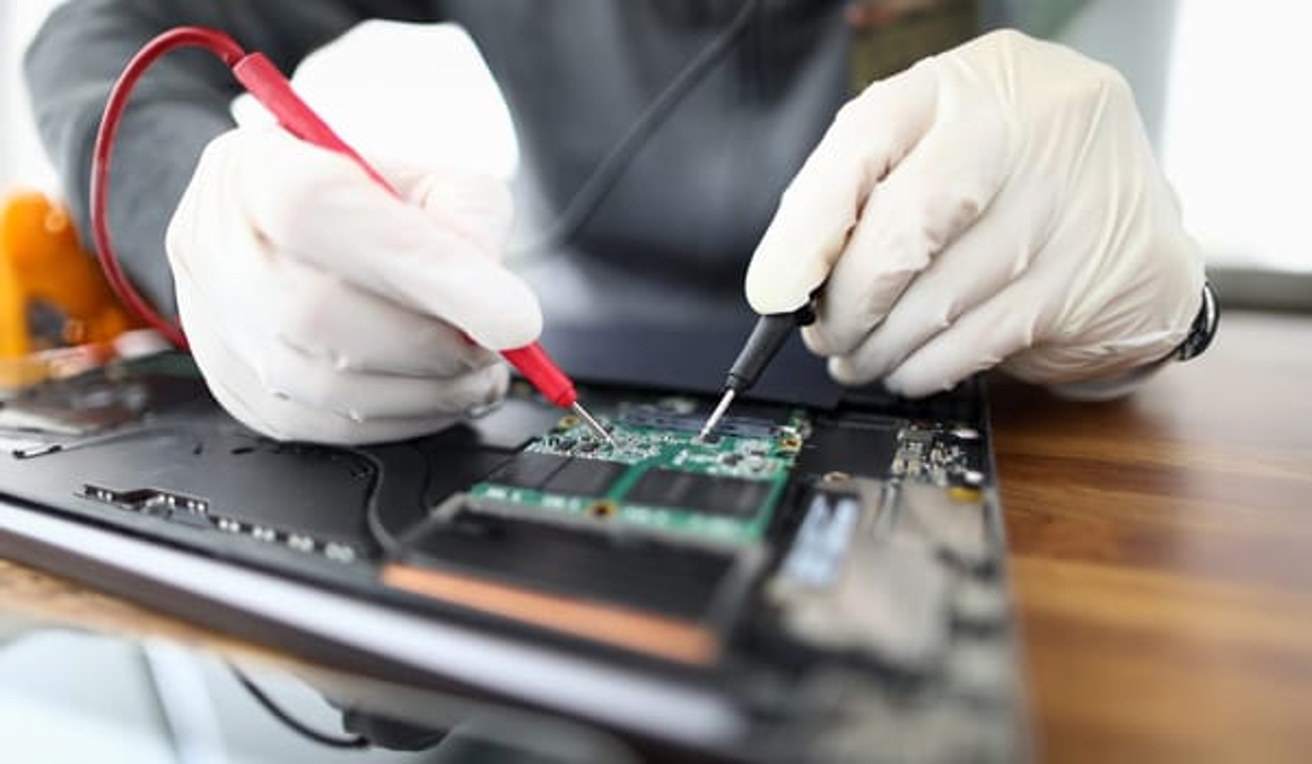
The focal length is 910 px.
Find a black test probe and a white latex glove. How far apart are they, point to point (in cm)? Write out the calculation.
Black test probe: pixel (758, 356), depth ≈ 26.3 cm
White latex glove: pixel (983, 228), depth ≈ 26.4 cm
Offset across the image ≈ 7.6 cm
Depth offset = 26.4 - 26.3 = 0.1 cm
Total distance = sqrt(offset across the image^2 + depth offset^2) = sqrt(7.6^2 + 0.1^2) = 7.6 cm
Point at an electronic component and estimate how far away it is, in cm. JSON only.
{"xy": [653, 474], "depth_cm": 21.9}
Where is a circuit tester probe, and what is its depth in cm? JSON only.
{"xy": [306, 132], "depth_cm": 24.3}
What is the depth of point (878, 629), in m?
0.163
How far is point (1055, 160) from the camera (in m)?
0.265
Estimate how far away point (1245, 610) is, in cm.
19.1
